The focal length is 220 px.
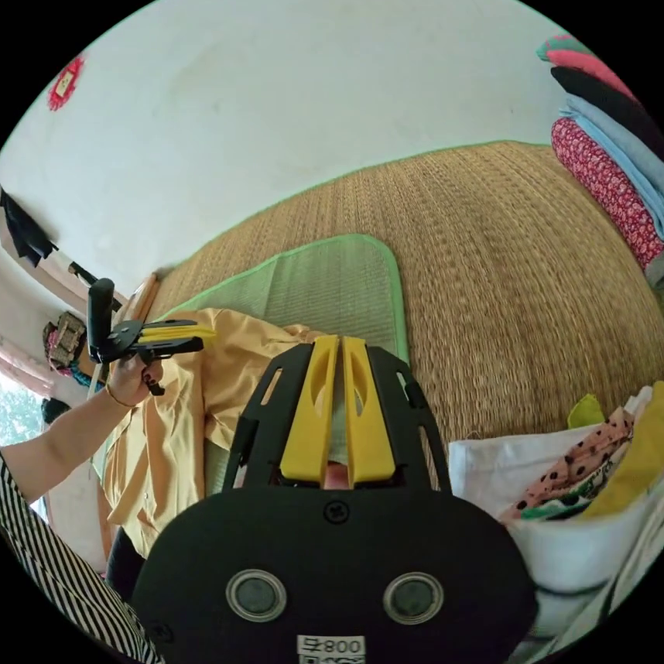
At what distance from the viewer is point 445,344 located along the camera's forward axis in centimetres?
26.5

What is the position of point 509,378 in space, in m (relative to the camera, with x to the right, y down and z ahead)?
(0.216, 0.053, 0.206)

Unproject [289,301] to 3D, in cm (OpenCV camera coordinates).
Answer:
(-8.8, -6.4, 43.9)

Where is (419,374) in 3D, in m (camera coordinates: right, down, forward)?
(0.113, 0.054, 0.263)

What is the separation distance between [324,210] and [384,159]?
29.5 centimetres

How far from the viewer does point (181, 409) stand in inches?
15.56

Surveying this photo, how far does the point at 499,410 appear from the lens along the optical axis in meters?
0.197

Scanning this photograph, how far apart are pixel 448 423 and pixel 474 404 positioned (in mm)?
39

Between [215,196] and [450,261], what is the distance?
2.982ft

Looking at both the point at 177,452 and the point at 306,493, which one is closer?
the point at 306,493

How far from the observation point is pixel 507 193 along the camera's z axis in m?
0.323

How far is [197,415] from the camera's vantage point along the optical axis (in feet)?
1.252

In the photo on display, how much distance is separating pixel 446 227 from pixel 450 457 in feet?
1.257

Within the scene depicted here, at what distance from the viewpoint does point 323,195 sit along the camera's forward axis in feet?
2.039

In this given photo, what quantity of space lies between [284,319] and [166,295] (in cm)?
95.1

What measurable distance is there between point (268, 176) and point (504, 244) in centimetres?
77.5

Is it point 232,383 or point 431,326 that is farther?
point 232,383

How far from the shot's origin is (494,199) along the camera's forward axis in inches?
12.98

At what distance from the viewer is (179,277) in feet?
3.100

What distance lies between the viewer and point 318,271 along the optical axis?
0.443 m

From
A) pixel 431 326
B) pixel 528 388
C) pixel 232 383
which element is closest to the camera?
pixel 528 388

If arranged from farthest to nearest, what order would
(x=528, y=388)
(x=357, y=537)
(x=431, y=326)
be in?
(x=431, y=326), (x=528, y=388), (x=357, y=537)
